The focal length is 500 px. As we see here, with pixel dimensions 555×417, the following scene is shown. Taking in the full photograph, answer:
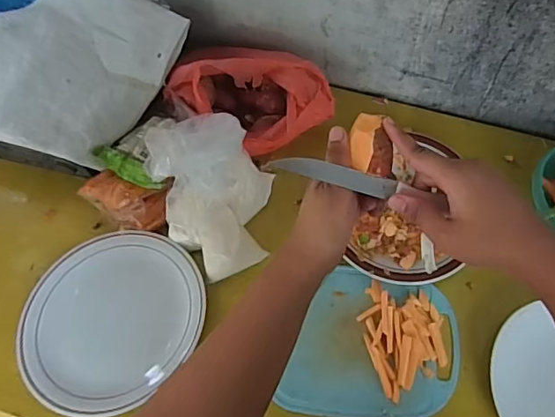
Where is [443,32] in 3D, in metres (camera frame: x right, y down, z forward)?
(0.240, -0.253, 0.662)

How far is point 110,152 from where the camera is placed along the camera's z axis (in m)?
0.732

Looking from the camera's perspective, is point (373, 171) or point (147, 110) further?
point (147, 110)

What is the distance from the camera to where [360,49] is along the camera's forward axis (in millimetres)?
757

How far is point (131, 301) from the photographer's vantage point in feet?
2.293

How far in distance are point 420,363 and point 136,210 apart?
43.2 cm

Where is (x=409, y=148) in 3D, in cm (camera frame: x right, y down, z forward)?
(10.8, -4.9, 39.0)

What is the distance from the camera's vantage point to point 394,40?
0.711 meters

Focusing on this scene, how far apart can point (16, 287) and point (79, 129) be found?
236 millimetres

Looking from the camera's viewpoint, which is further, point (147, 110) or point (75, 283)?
point (147, 110)

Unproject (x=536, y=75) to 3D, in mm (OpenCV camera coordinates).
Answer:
(386, -196, 674)

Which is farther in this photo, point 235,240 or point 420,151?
point 235,240

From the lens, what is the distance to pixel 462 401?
62.8 centimetres

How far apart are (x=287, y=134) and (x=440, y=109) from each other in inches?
11.19

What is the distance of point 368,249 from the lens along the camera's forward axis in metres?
0.702

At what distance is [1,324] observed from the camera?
753 mm

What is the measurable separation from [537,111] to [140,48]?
2.069 ft

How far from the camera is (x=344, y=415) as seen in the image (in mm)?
645

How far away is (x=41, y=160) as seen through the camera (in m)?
0.766

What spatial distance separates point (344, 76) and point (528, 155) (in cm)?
33.7

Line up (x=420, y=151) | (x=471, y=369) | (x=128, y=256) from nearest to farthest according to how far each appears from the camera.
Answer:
(x=420, y=151) → (x=471, y=369) → (x=128, y=256)

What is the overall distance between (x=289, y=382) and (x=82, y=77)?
510mm

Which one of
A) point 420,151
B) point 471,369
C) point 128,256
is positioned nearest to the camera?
point 420,151
